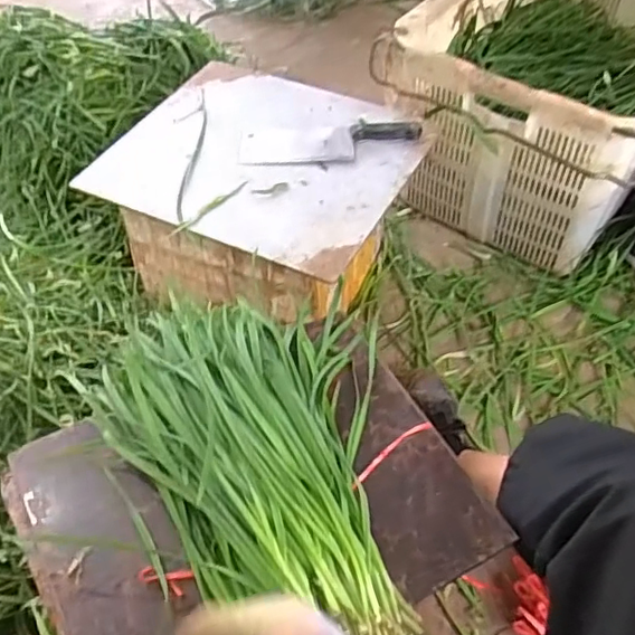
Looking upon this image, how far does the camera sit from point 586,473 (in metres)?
0.59

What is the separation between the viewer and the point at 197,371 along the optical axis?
0.72m

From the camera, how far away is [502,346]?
1151 millimetres

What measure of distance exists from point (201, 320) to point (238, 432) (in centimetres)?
19.7

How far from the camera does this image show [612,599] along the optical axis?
0.48 meters

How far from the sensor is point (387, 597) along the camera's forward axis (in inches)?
22.76

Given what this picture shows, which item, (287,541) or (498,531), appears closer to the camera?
(287,541)

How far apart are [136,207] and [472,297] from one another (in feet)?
2.01

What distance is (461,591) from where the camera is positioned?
2.891 ft

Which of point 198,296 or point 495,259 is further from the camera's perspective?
point 495,259

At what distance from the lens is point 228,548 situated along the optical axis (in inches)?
24.73

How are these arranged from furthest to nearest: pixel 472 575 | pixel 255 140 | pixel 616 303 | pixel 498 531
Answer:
1. pixel 616 303
2. pixel 255 140
3. pixel 472 575
4. pixel 498 531

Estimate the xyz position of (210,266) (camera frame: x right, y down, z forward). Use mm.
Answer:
(-168, -78, 1038)

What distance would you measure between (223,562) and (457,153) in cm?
82.3

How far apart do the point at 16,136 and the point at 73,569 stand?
999mm

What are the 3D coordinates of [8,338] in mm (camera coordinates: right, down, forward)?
(-506, 36, 1072)

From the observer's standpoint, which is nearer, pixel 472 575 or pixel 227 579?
pixel 227 579

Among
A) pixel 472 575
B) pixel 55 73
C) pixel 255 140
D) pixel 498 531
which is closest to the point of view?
pixel 498 531

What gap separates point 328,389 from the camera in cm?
76.7

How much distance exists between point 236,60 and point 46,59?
0.43 metres

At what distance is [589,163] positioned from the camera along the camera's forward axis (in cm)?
99.6

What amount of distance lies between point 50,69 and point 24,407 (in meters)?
0.72

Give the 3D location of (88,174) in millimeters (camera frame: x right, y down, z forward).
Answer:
(-350, -216, 1026)
